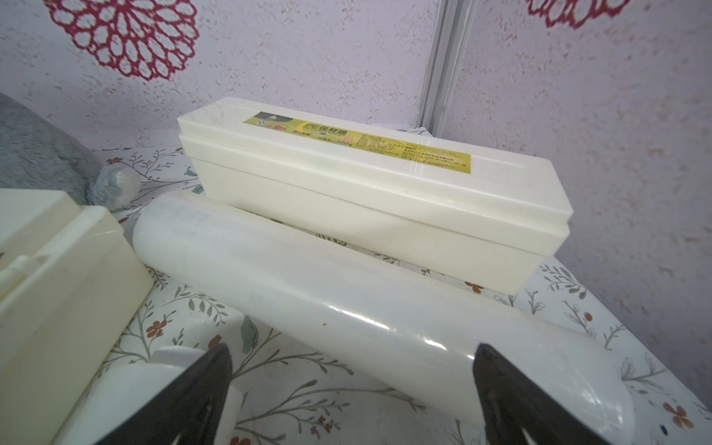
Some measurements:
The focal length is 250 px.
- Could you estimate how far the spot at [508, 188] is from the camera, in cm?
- 19.0 centimetres
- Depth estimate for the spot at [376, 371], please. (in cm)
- 15.0 centimetres
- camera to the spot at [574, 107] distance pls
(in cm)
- 26.7 centimetres
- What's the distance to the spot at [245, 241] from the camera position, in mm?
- 176 millimetres
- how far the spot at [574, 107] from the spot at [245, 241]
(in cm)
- 35.0 centimetres
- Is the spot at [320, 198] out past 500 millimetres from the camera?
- no
